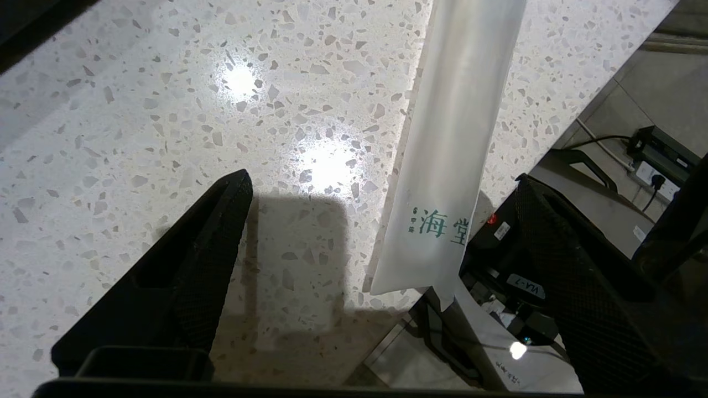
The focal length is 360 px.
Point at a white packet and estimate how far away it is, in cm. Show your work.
Position in the image: (475, 24)
Edge pixels: (408, 138), (485, 155)
Size in the image = √((485 − 408)² + (155 − 138)²) = 79 px
Physical size ≈ 2.8 cm
Distance = focal length × physical size ÷ size in the image = 360 × 2.8 ÷ 79 = 12.8 cm
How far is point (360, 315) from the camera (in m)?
0.140
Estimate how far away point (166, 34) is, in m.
0.132
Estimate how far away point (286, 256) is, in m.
0.136
